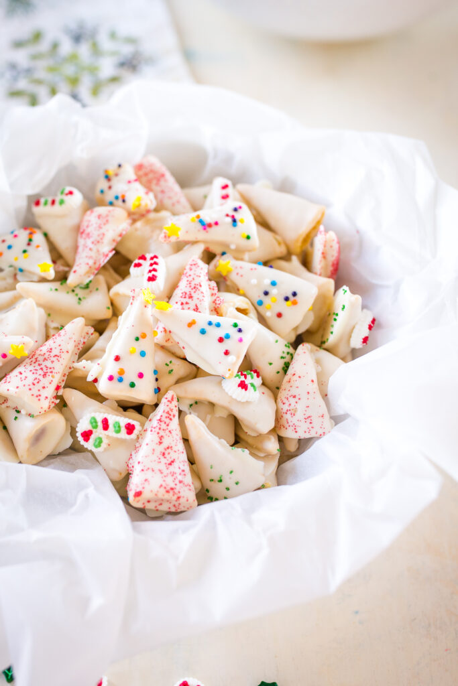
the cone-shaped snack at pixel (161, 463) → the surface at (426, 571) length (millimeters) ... 98
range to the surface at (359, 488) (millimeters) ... 272
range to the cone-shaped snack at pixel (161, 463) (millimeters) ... 275
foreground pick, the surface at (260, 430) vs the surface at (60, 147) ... surface at (260, 430)
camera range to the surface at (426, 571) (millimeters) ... 306
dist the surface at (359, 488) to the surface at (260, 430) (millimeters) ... 37
